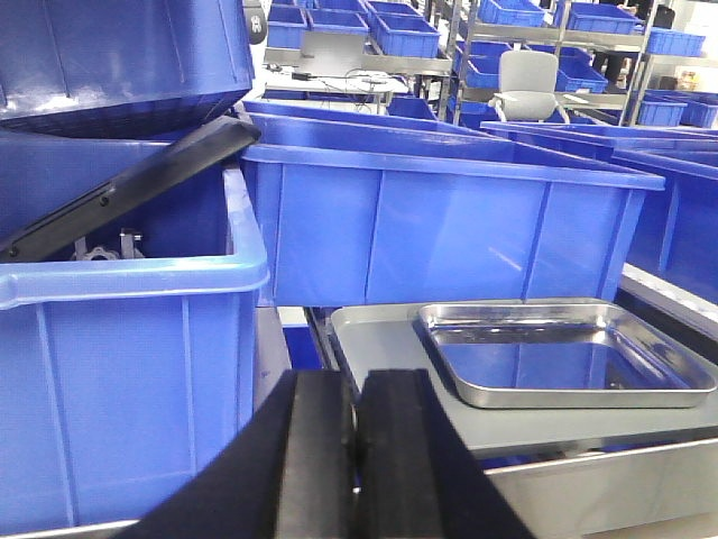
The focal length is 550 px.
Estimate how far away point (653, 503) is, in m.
0.41
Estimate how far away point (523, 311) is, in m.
0.65
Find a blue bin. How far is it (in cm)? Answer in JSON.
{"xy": [128, 354], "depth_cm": 29.9}
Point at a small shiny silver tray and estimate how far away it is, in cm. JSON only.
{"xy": [534, 354], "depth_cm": 59.1}
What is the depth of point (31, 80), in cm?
65.2
